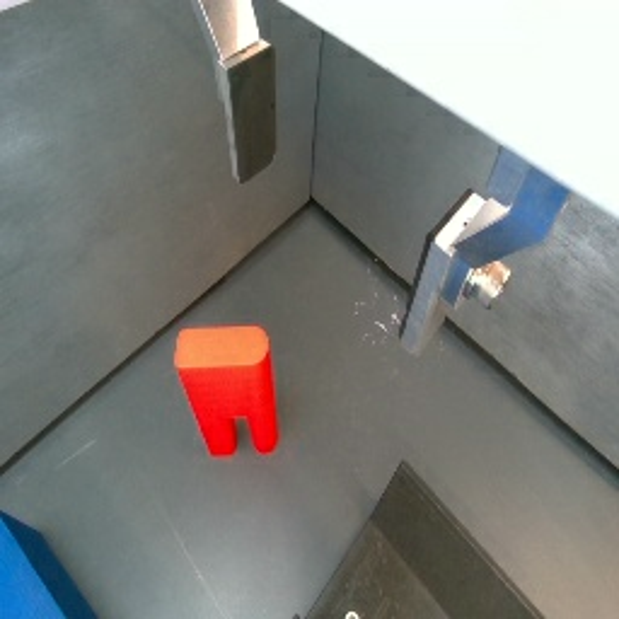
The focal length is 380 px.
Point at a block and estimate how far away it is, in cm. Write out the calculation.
Pixel: (223, 373)
Edges: (188, 395), (272, 387)
Size in the image = √((272 − 188)² + (395 − 387)²) = 84 px
Actual size ≈ 5.0 cm
Depth = focal length × actual size ÷ size in the image = 380 × 5.0 ÷ 84 = 22.6 cm
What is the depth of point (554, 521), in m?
0.267
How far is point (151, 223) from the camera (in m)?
0.323
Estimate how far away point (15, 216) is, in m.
0.276
